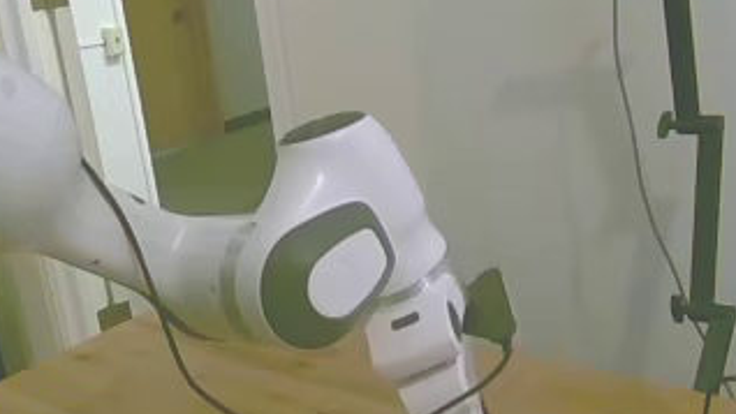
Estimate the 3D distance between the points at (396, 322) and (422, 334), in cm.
2.5
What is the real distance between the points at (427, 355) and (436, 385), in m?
0.024
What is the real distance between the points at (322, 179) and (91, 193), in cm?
15.6
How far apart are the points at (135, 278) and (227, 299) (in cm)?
7.8
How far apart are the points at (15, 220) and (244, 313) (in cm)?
17.9
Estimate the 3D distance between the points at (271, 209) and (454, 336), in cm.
15.5
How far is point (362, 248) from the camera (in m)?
0.610
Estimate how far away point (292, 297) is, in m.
0.583
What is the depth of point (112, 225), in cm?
62.6
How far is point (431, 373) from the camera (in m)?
0.642
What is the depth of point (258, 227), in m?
0.613
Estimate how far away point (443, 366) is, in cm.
64.1
